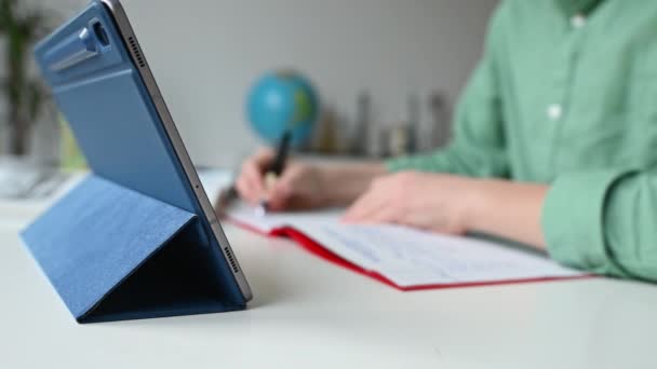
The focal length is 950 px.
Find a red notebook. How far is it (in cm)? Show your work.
Position in the image: (406, 250)
Endpoints: (228, 215), (585, 276)
Span in the image = √((585 - 228)² + (276 - 215)²) = 362 px
Actual span ≈ 29.5 cm
Depth = focal length · actual span / span in the image = 950 · 29.5 / 362 = 77.4 cm
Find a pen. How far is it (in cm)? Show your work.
Position in the image: (276, 168)
Endpoints: (259, 214), (289, 130)
Span in the image = √((289 - 259)² + (214 - 130)²) = 89 px
Actual span ≈ 10.3 cm
Depth = focal length · actual span / span in the image = 950 · 10.3 / 89 = 109.9 cm
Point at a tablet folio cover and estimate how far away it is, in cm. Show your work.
Position in the image: (121, 256)
Endpoints: (32, 223), (240, 308)
Span in the image = √((240 - 32)² + (308 - 223)²) = 225 px
Actual span ≈ 14.5 cm
Depth = focal length · actual span / span in the image = 950 · 14.5 / 225 = 61.2 cm
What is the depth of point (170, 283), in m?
0.619
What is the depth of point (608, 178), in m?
0.737
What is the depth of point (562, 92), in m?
0.969
